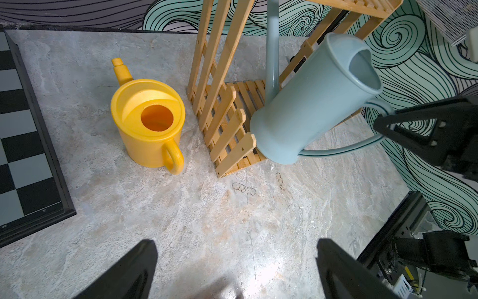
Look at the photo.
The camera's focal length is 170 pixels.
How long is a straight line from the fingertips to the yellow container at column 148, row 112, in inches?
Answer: 8.7
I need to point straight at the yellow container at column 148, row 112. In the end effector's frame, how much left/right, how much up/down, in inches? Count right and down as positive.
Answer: -5.0, -1.0
